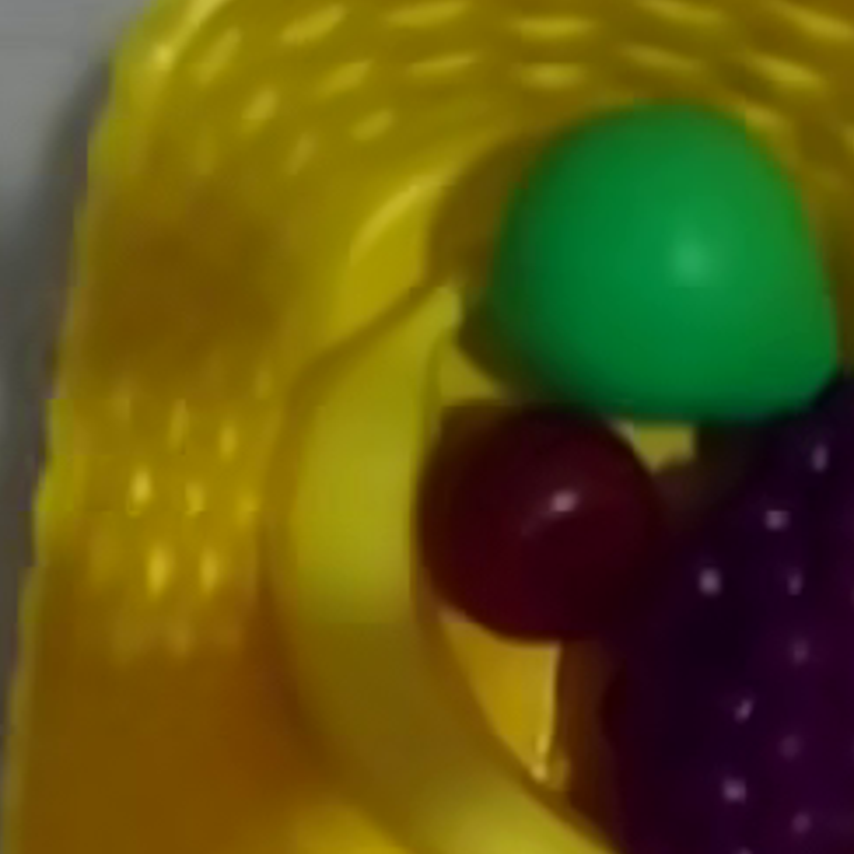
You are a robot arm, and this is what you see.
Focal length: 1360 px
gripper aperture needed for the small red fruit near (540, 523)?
~5.1 cm
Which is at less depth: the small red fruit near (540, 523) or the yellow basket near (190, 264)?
The yellow basket
